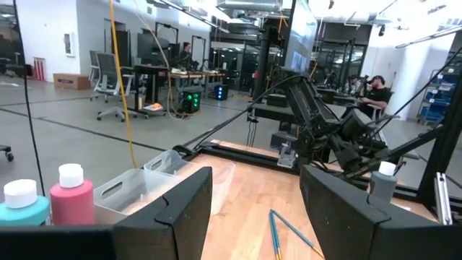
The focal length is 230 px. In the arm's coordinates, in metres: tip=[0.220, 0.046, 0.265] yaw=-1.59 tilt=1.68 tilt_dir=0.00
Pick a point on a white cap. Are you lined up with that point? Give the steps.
White cap: pixel (19, 190)
Spot straight below the gripper: below the picture
Error right in the picture: about -0.241 m
Error up in the picture: about 0.134 m
Picture right, in the arm's axes = (cos(yaw), sin(yaw)) = (cos(-1.59), sin(-1.59)) = (-0.019, -1.000)
Picture up, in the arm's axes = (-sin(yaw), cos(yaw)) = (1.000, -0.019)
Move = error right * picture right + error up * picture up = -0.241 * (-0.019, -1.000) + 0.134 * (1.000, -0.019) = (0.139, 0.238) m
New position = tip + move = (0.220, 0.046) + (0.139, 0.238) = (0.359, 0.284) m
Distance to move = sqrt(0.139^2 + 0.238^2) = 0.276 m
Lined up (within 0.02 m)? 0.276 >= 0.02, so no
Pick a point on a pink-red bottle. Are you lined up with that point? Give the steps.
Pink-red bottle: pixel (73, 206)
Spot straight below the gripper: below the picture
Error right in the picture: about -0.209 m
Error up in the picture: about 0.175 m
Picture right, in the arm's axes = (cos(yaw), sin(yaw)) = (cos(-1.59), sin(-1.59)) = (-0.019, -1.000)
Picture up, in the arm's axes = (-sin(yaw), cos(yaw)) = (1.000, -0.019)
Move = error right * picture right + error up * picture up = -0.209 * (-0.019, -1.000) + 0.175 * (1.000, -0.019) = (0.179, 0.206) m
New position = tip + move = (0.220, 0.046) + (0.179, 0.206) = (0.399, 0.252) m
Distance to move = sqrt(0.179^2 + 0.206^2) = 0.273 m
Lined up (within 0.02 m)? 0.273 >= 0.02, so no
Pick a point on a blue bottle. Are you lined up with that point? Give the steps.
Blue bottle: pixel (24, 208)
Spot straight below the gripper: below the picture
Error right in the picture: about -0.236 m
Error up in the picture: about 0.134 m
Picture right, in the arm's axes = (cos(yaw), sin(yaw)) = (cos(-1.59), sin(-1.59)) = (-0.019, -1.000)
Picture up, in the arm's axes = (-sin(yaw), cos(yaw)) = (1.000, -0.019)
Move = error right * picture right + error up * picture up = -0.236 * (-0.019, -1.000) + 0.134 * (1.000, -0.019) = (0.138, 0.233) m
New position = tip + move = (0.220, 0.046) + (0.138, 0.233) = (0.358, 0.279) m
Distance to move = sqrt(0.138^2 + 0.233^2) = 0.271 m
Lined up (within 0.02 m)? 0.271 >= 0.02, so no
